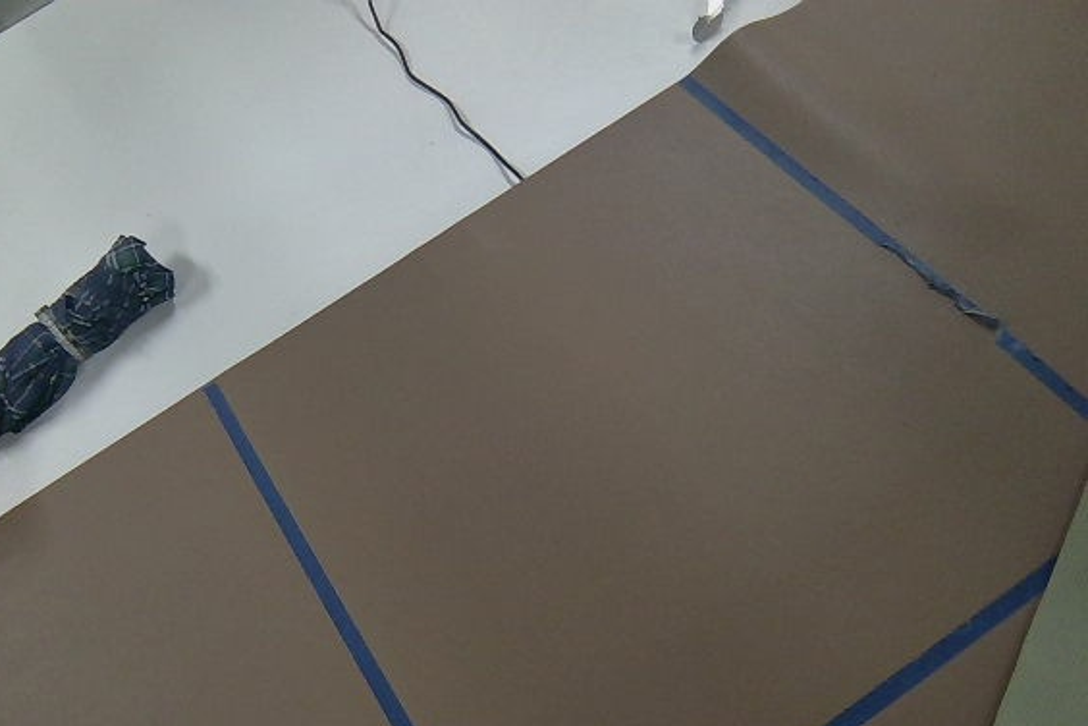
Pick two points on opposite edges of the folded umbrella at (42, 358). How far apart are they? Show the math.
True span ≈ 5.9 cm
Endpoints: (19, 333), (68, 387)
Span in the image = √((68 − 19)² + (387 − 333)²) = 73 px
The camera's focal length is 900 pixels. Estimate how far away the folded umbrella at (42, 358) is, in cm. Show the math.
Depth = focal length × true span / span in the image = 900 × 5.9 / 73 = 72.7 cm
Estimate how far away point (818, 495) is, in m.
0.49
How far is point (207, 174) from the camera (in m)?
0.85
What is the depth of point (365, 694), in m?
0.50
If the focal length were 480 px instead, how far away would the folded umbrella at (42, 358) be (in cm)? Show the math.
Depth = focal length × true span / span in the image = 480 × 5.9 / 73 = 38.8 cm
